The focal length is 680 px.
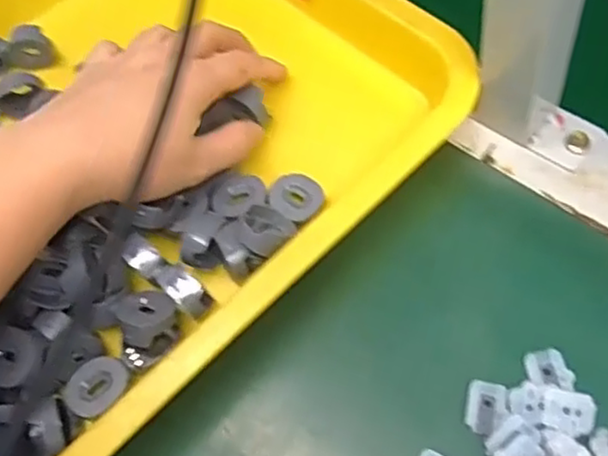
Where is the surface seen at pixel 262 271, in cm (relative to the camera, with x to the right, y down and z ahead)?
(-1.9, 1.9, 30.6)

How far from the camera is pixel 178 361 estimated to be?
0.29 meters

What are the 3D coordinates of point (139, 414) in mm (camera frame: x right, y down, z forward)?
(-68, 77, 286)

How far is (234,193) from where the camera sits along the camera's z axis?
0.35 meters

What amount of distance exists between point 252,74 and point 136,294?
0.13 meters

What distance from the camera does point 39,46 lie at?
422 millimetres

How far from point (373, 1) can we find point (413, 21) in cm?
2.8

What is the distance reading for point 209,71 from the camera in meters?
0.33

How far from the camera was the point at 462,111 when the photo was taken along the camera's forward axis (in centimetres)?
33.0

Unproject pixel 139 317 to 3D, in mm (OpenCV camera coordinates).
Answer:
(-75, 41, 314)

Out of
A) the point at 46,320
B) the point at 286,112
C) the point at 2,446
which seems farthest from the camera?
the point at 286,112

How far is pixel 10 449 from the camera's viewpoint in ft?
0.97

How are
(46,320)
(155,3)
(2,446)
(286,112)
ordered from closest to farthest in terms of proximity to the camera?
(2,446) < (46,320) < (286,112) < (155,3)

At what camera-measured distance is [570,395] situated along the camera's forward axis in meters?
0.28

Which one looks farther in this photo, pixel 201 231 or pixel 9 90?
pixel 9 90

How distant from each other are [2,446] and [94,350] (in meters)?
0.06

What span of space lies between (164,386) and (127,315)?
42 millimetres

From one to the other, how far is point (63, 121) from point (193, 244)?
0.08 m

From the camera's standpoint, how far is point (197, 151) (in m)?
0.32

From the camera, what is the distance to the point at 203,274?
343 millimetres

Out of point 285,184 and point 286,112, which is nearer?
point 285,184

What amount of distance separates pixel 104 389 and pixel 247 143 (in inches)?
5.37

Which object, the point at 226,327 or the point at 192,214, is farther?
the point at 192,214
